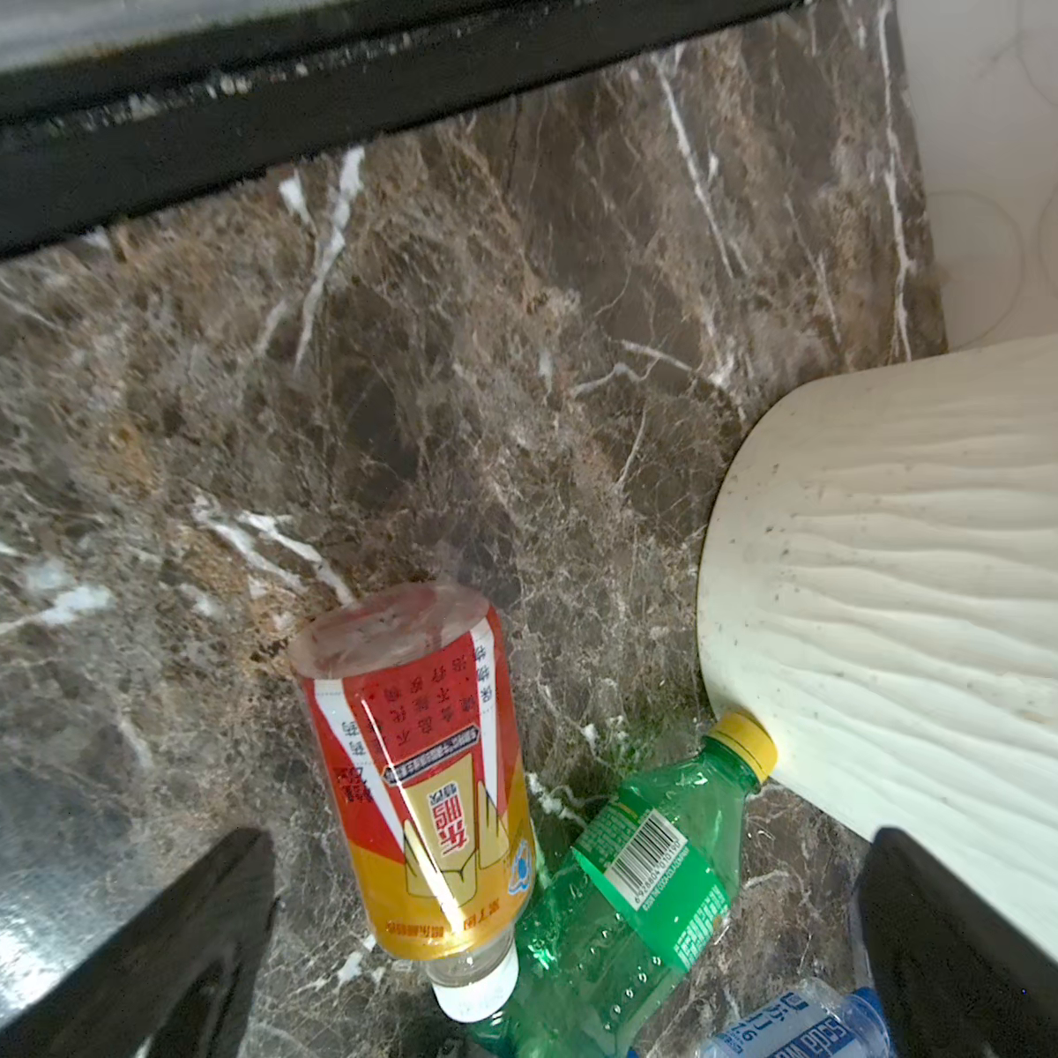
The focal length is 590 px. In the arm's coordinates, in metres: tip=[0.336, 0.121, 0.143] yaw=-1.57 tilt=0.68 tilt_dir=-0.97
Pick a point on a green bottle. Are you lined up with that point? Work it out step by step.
Green bottle: pixel (622, 916)
Where the gripper would land, going straight down: (397, 710)
Error right in the picture ~ 0.086 m
Error up in the picture ~ -0.097 m
Picture right, in the arm's axes = (cos(yaw), sin(yaw)) = (cos(-1.57), sin(-1.57)) = (0.001, -1.000)
Picture up, in the arm's axes = (-sin(yaw), cos(yaw)) = (1.000, 0.001)
Move = error right * picture right + error up * picture up = 0.086 * (0.001, -1.000) + (-0.097) * (1.000, 0.001) = (-0.097, -0.086) m
New position = tip + move = (0.336, 0.121) + (-0.097, -0.086) = (0.239, 0.035) m
Length of the move = sqrt((-0.097)**2 + (-0.086)**2) = 0.130 m
Lined up (within 0.02 m)? 0.130 >= 0.02, so no
